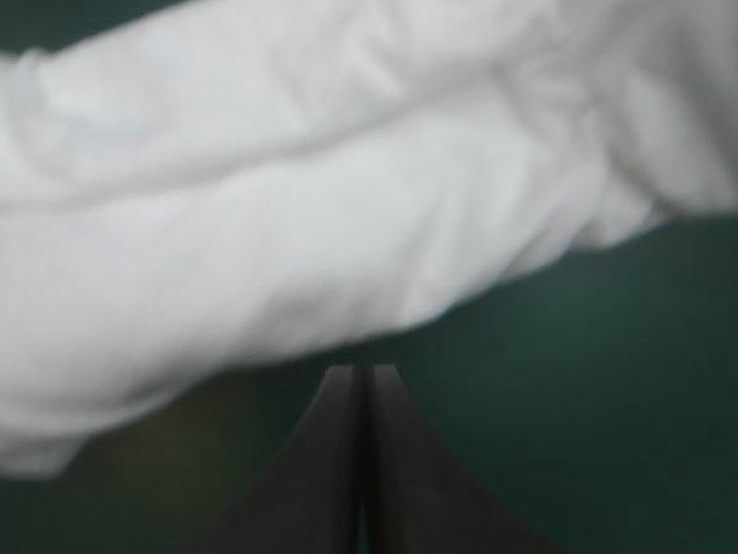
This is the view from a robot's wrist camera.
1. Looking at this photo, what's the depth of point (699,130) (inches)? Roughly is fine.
Roughly 8 in
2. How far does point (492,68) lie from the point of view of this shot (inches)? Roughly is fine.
Roughly 8 in
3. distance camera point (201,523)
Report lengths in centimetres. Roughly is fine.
Roughly 22 cm
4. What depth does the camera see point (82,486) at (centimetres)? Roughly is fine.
Roughly 22 cm
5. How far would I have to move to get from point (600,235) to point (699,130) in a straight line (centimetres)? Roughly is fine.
Roughly 4 cm
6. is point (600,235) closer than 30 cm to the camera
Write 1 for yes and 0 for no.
1
